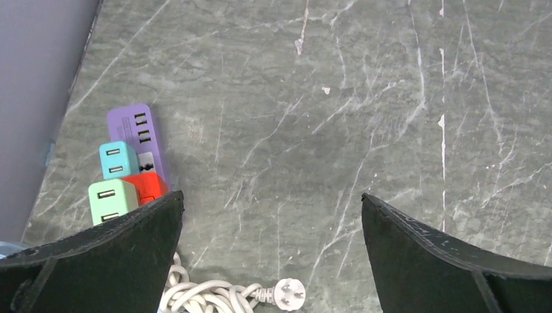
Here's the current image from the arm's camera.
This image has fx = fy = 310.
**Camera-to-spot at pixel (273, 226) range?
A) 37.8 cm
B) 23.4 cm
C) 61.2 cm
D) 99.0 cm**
A

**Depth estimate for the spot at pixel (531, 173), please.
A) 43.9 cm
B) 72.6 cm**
A

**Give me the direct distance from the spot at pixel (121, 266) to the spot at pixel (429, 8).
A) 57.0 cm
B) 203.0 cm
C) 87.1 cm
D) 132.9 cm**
A

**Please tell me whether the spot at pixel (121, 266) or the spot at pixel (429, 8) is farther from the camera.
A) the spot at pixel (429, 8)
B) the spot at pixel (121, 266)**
A

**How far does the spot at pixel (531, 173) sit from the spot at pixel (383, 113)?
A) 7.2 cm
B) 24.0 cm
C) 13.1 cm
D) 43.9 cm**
B

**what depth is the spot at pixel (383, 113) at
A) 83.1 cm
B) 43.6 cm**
B

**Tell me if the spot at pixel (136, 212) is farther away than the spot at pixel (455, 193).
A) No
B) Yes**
A

